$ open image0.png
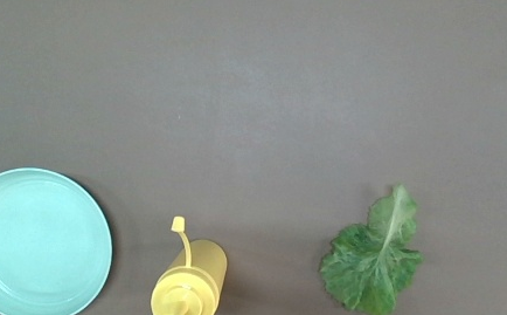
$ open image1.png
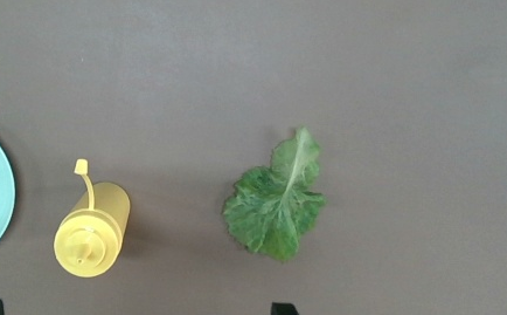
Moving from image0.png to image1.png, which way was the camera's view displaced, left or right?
Right.
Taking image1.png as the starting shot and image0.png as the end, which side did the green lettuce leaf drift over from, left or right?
Left.
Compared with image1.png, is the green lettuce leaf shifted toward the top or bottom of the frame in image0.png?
Bottom.
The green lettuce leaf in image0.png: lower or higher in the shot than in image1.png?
Lower.
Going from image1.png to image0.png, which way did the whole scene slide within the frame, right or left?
Right.
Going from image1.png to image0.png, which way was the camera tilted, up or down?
Up.
